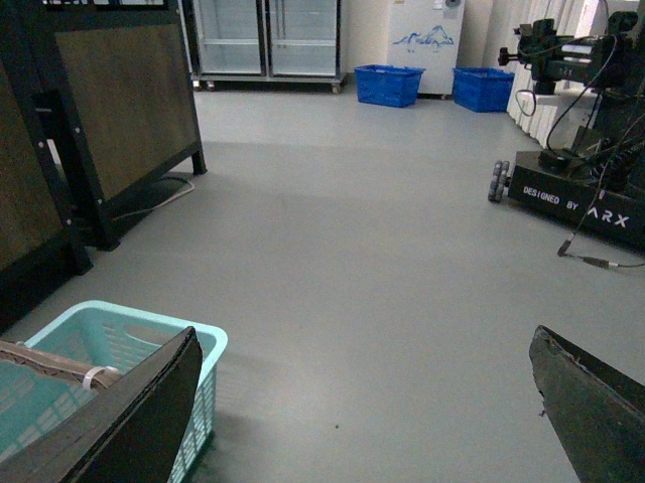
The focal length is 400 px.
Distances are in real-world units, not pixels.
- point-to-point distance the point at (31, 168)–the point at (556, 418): 112.1 cm.
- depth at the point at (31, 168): 91.6 cm.
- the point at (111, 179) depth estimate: 116.5 cm.
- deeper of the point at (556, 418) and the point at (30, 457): The point at (556, 418).
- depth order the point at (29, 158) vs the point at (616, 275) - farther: The point at (616, 275).
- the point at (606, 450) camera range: 7.6 cm.
